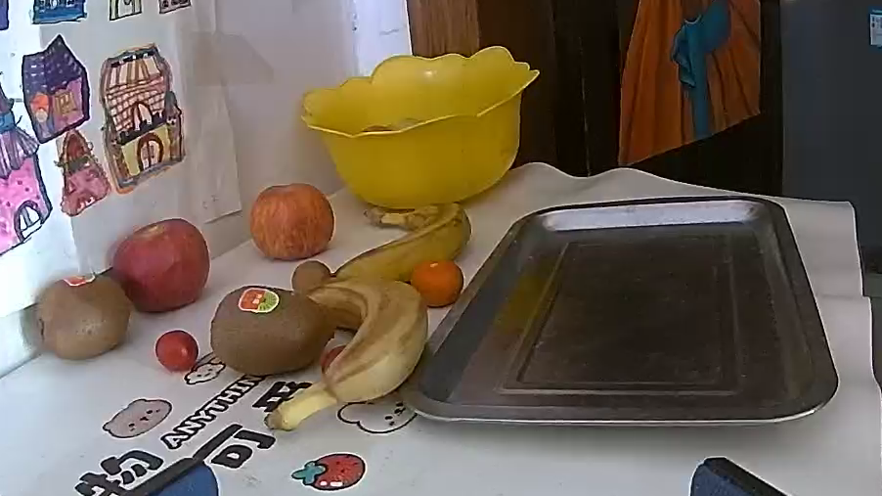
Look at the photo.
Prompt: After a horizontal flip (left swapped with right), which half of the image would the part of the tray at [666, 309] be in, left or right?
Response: left

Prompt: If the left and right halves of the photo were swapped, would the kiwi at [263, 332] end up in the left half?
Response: no

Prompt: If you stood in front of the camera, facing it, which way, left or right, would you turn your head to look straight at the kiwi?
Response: right

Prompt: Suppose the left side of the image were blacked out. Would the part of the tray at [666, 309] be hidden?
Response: no

